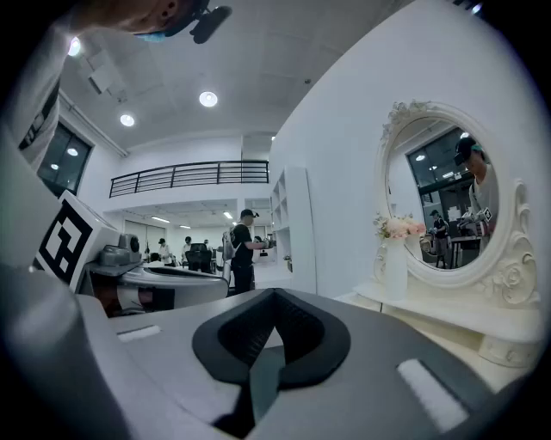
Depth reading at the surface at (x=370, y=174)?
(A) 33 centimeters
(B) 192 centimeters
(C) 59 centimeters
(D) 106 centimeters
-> C
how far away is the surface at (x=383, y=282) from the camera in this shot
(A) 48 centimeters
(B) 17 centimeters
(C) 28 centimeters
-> A
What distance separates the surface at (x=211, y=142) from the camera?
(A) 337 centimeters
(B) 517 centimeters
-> A
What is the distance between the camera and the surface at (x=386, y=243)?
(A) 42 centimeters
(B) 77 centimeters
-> A
